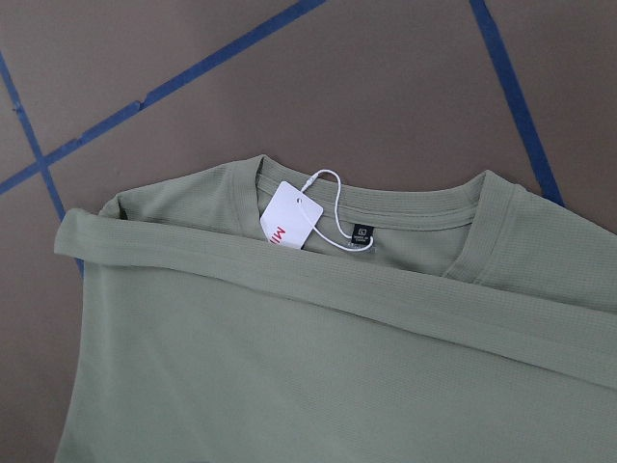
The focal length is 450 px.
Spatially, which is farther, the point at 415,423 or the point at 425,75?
the point at 415,423

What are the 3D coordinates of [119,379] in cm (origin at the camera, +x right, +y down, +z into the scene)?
(-17.9, 14.0, 41.8)

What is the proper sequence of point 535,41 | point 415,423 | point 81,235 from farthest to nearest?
point 81,235
point 415,423
point 535,41

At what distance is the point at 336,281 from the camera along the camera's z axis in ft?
1.102

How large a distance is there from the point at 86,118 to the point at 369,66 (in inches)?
9.93

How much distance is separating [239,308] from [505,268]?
0.674ft

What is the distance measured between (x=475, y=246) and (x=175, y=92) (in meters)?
0.258

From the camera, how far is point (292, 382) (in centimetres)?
36.1

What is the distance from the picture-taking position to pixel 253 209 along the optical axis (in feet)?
1.152

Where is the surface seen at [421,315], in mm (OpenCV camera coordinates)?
(80, 62, 320)

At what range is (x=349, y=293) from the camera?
33.4 centimetres

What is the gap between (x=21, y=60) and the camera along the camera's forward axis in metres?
0.410

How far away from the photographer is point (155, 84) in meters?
0.364

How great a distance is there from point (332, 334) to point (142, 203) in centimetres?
19.6

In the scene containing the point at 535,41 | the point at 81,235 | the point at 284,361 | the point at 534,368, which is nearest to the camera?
the point at 535,41

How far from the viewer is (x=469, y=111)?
0.294 meters

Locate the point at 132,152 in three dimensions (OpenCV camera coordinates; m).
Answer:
(-0.151, -0.066, 0.380)

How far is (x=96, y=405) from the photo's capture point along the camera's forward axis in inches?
16.96

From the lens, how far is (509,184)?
0.957 ft

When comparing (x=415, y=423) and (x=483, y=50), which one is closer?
(x=483, y=50)

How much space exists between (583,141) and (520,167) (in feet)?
0.127

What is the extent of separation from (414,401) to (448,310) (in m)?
0.076

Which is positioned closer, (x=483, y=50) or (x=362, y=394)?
(x=483, y=50)
